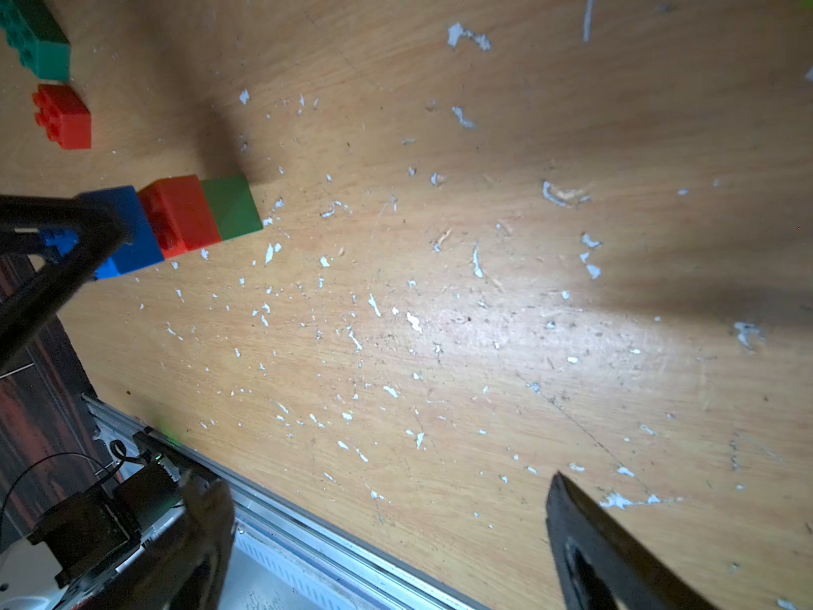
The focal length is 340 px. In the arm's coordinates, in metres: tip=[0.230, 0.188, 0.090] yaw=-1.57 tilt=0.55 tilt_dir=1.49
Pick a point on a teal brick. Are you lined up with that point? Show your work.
Teal brick: at (34, 36)
Going straight down, the gripper lands at: (478, 351)
Offset right in the picture ≈ -0.327 m
Offset up in the picture ≈ 0.146 m
Picture right, in the arm's axes = (cos(yaw), sin(yaw)) = (cos(-1.57), sin(-1.57)) = (0.001, -1.000)
Picture up, in the arm's axes = (-sin(yaw), cos(yaw)) = (1.000, 0.001)
Move = offset right * picture right + offset up * picture up = -0.327 * (0.001, -1.000) + 0.146 * (1.000, 0.001) = (0.146, 0.327) m
Target = tip + move = (0.230, 0.188) + (0.146, 0.327) = (0.376, 0.515) m
Distance to move = sqrt(0.146^2 + 0.327^2) = 0.358 m
Lined up (within 0.02 m)? 0.358 >= 0.02, so no
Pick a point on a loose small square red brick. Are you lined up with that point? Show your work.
Loose small square red brick: at (64, 115)
Going straight down, the gripper lands at: (478, 351)
Offset right in the picture ≈ -0.323 m
Offset up in the picture ≈ 0.100 m
Picture right, in the arm's axes = (cos(yaw), sin(yaw)) = (cos(-1.57), sin(-1.57)) = (0.001, -1.000)
Picture up, in the arm's axes = (-sin(yaw), cos(yaw)) = (1.000, 0.001)
Move = offset right * picture right + offset up * picture up = -0.323 * (0.001, -1.000) + 0.100 * (1.000, 0.001) = (0.100, 0.323) m
Target = tip + move = (0.230, 0.188) + (0.100, 0.323) = (0.330, 0.511) m
Distance to move = sqrt(0.100^2 + 0.323^2) = 0.338 m
Lined up (within 0.02 m)? 0.338 >= 0.02, so no
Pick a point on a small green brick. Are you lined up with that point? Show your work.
Small green brick: at (232, 207)
Going straight down, the gripper lands at: (478, 351)
Offset right in the picture ≈ -0.142 m
Offset up in the picture ≈ 0.052 m
Picture right, in the arm's axes = (cos(yaw), sin(yaw)) = (cos(-1.57), sin(-1.57)) = (0.001, -1.000)
Picture up, in the arm's axes = (-sin(yaw), cos(yaw)) = (1.000, 0.001)
Move = offset right * picture right + offset up * picture up = -0.142 * (0.001, -1.000) + 0.052 * (1.000, 0.001) = (0.052, 0.142) m
Target = tip + move = (0.230, 0.188) + (0.052, 0.142) = (0.282, 0.330) m
Distance to move = sqrt(0.052^2 + 0.142^2) = 0.151 m
Lined up (within 0.02 m)? 0.151 >= 0.02, so no
